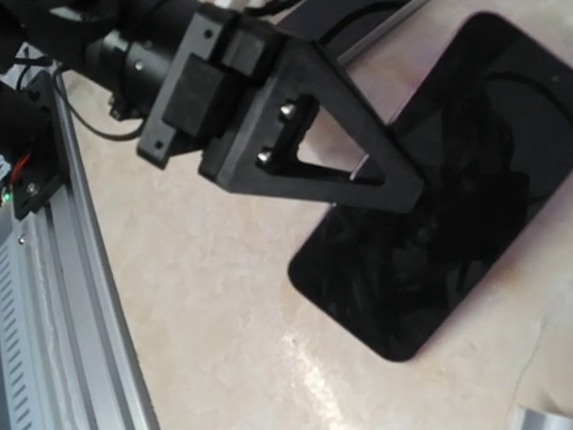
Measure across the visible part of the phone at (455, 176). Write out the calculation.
Actual size ≈ 14.3 cm
Opposite edges: (341, 324), (552, 53)
Size in the image = √((552 − 341)² + (324 − 53)²) = 343 px
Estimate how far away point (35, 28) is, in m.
0.239
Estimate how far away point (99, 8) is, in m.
0.222
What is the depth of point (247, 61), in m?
0.201
